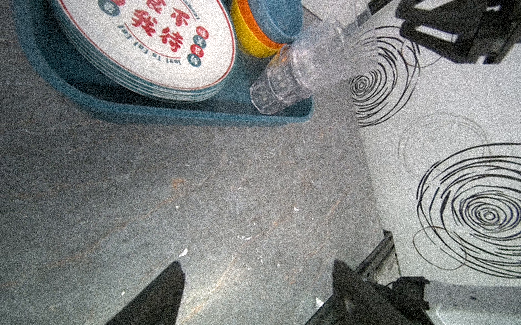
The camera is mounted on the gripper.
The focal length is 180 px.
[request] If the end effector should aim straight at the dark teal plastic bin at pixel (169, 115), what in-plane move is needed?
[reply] left 83 millimeters and up 50 millimeters
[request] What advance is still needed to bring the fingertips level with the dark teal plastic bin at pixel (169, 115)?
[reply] 117 millimeters
